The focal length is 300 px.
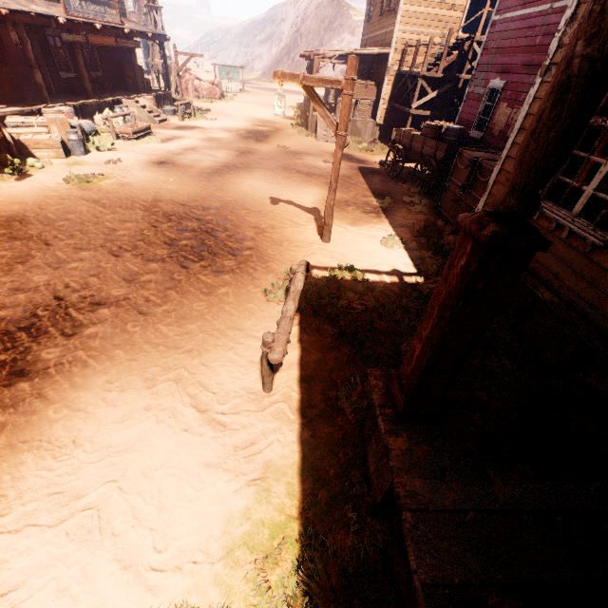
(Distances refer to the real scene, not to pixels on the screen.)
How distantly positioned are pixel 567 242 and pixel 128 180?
1053 centimetres

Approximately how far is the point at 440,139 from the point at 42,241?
464 inches

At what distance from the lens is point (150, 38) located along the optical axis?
16.6 m

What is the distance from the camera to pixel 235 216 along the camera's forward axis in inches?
309

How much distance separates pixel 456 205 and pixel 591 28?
810cm

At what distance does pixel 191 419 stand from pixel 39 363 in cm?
218

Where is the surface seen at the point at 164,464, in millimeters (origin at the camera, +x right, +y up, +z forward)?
(-1387, -1595, 3029)

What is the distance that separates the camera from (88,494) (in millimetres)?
2748

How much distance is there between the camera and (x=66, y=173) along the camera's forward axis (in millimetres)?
9148

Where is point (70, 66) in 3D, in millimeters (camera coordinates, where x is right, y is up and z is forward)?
(-11118, 11345, 14492)

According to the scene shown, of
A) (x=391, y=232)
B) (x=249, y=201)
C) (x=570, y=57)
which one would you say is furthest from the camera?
(x=249, y=201)

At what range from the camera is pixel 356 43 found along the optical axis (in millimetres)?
49906

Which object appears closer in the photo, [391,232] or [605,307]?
[605,307]

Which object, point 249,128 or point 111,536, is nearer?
point 111,536

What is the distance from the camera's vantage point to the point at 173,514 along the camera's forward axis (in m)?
2.71

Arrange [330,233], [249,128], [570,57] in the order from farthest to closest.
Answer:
1. [249,128]
2. [330,233]
3. [570,57]

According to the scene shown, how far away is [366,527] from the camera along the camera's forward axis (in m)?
2.76

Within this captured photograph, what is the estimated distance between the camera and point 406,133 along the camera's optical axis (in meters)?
11.0

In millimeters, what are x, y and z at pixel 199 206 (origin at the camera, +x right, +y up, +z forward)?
(-2798, 2595, 8102)

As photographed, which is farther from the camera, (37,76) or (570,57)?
(37,76)

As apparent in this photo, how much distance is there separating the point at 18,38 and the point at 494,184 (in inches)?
636

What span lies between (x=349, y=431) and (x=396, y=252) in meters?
4.74

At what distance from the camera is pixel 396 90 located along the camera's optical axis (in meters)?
15.7
